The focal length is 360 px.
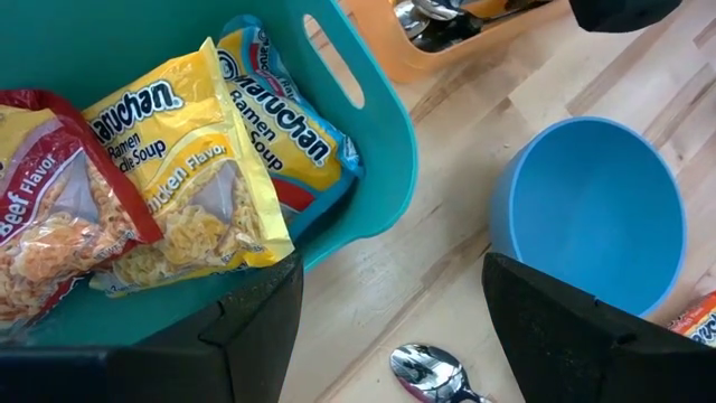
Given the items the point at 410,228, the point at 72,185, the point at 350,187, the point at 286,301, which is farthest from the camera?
the point at 410,228

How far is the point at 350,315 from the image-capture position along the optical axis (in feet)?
0.92

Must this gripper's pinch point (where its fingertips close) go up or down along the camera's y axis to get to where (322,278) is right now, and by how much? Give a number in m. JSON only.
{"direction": "down", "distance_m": 0.037}

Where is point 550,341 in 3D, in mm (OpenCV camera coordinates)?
(39, 28, 74)

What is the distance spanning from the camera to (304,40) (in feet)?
0.71

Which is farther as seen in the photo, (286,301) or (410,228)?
(410,228)

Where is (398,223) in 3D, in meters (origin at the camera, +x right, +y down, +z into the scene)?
(0.031, 0.015, 0.296)

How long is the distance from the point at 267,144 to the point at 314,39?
12.8cm

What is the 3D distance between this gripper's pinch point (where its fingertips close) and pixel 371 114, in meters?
0.11

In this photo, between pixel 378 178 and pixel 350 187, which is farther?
pixel 350 187

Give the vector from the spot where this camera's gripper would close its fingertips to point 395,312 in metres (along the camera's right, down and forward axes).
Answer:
(0.017, 0.067, 0.178)

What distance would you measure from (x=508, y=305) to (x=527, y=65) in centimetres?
31.8

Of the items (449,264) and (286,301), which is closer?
(286,301)

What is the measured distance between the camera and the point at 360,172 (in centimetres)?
23.5

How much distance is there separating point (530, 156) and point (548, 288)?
233mm

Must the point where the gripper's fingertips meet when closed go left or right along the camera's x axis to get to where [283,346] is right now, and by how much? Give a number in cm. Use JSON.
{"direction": "left", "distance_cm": 2.9}

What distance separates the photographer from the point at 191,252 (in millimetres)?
203

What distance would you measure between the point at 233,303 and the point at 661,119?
1.502ft

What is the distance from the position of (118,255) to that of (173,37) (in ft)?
0.44

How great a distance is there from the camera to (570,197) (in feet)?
1.05

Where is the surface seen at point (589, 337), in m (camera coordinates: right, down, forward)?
(0.040, 0.023, 0.063)

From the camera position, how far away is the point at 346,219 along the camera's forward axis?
0.24 m

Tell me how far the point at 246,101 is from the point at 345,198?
9.0 centimetres

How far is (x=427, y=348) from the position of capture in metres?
0.29

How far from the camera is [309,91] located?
0.24 metres

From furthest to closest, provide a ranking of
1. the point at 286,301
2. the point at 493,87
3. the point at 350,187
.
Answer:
the point at 493,87 → the point at 350,187 → the point at 286,301

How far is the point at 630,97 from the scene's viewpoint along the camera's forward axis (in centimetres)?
36.2
